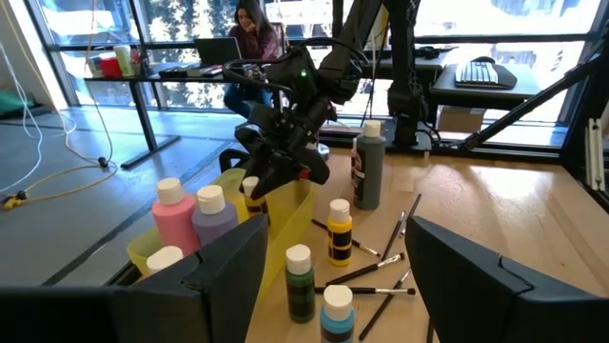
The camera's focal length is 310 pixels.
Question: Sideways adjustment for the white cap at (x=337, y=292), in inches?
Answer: 0.7 right

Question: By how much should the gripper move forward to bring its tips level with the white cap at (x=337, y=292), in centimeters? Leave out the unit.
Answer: 13.8

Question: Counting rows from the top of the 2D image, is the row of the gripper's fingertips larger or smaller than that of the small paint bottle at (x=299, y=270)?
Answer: smaller

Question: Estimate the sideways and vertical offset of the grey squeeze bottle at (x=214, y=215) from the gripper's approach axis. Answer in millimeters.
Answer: 112 left, 102 down

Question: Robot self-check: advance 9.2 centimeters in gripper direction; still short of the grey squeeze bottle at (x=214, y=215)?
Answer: yes

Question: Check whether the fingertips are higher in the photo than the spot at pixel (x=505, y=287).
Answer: yes

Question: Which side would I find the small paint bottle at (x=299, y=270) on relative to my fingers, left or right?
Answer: left

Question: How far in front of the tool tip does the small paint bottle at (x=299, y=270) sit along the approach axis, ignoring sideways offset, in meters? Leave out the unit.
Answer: 0.183

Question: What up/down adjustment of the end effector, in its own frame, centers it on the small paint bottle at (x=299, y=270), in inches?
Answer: 6.2 down

